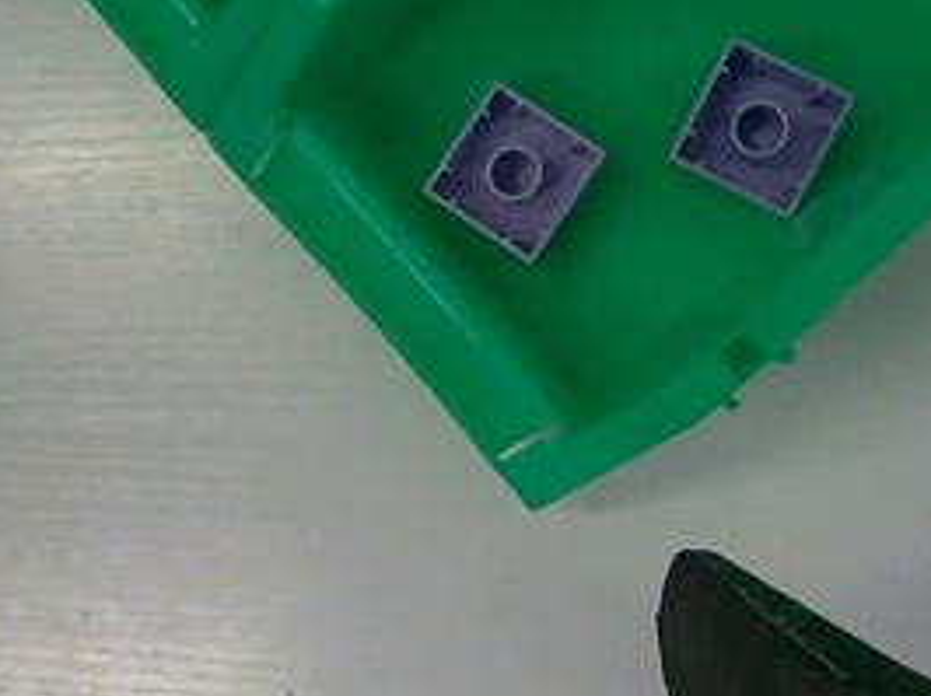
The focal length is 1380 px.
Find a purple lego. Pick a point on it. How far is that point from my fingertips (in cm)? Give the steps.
Where the fingertips would meet: pixel (276, 580), depth ≈ 14.9 cm
Purple lego: pixel (768, 120), depth ≈ 32.3 cm
Ahead = object depth − fingertip depth = 32.3 − 14.9 = 17.4 cm
Right of the fingertips ≈ 10.9 cm
Down from the fingertips ≈ -8.6 cm
Straight-line distance = √(ahead² + right² + down²) = √(17.4² + 10.9² + (-8.6)²) = 22.3 cm
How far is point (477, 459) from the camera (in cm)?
35.7
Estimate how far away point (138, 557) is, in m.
0.37
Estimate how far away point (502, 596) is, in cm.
35.9
